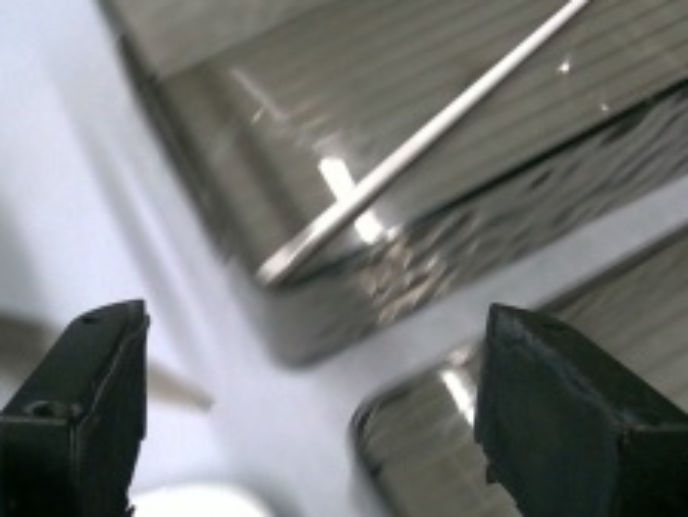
Prompt: Seen from the camera, which is farther off, pixel (561, 396) or pixel (7, 246)? Reply in plain English.
Response: It's pixel (7, 246).

Prompt: Which one's further back, pixel (573, 145) or pixel (129, 234)? Reply in plain English.
Response: Pixel (129, 234), I'd say.

Prompt: Which one is less deep in the scene, pixel (136, 81) or pixel (276, 289)? Reply in plain English.
Response: The closer one is pixel (276, 289).

Prompt: Quick one: depth of pixel (304, 442)? Reply in plain English.
Response: Its depth is about 8.8 inches.

Prompt: Measure pixel (7, 246) to pixel (561, 396), straight line. Reply in plain English.
Response: Straight line: 9.4 inches.

